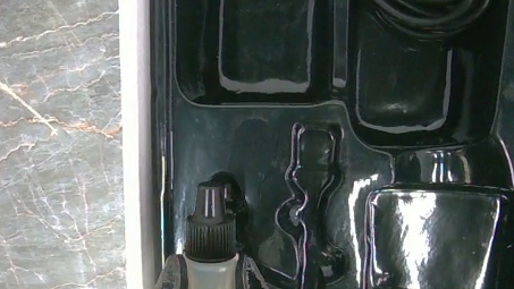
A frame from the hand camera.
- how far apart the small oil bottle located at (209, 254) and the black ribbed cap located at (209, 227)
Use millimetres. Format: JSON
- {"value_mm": 9}
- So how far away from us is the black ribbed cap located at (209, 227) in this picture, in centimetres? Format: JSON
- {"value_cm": 13.7}
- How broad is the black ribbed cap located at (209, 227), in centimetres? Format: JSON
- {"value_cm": 1.5}
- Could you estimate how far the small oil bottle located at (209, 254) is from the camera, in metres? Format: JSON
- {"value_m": 0.139}
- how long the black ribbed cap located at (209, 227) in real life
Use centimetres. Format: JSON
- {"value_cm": 2.5}
